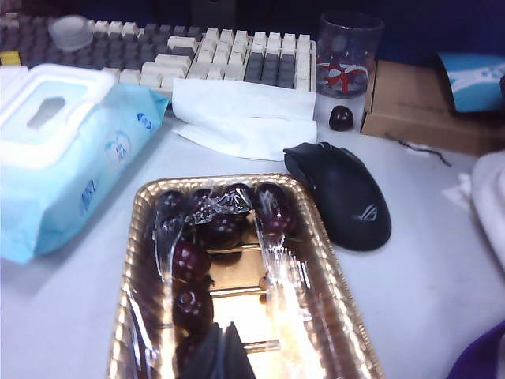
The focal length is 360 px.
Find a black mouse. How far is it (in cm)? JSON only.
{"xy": [343, 197], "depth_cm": 28.3}
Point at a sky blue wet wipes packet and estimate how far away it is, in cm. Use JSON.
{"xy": [76, 162], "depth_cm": 26.6}
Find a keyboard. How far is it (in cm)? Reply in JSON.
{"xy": [237, 56], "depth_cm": 44.0}
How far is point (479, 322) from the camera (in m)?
0.241
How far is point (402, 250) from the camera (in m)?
0.287
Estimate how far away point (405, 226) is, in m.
0.308
